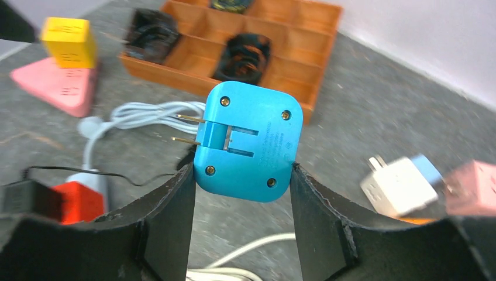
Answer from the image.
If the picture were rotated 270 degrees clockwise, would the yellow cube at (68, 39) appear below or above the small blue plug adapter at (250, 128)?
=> Below.
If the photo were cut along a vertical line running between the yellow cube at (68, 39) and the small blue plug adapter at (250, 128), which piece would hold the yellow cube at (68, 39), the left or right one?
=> Left.
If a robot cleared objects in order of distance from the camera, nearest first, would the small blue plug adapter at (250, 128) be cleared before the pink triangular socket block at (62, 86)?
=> Yes.
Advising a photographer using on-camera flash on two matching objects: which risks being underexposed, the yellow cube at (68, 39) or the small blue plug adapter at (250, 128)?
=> The yellow cube.
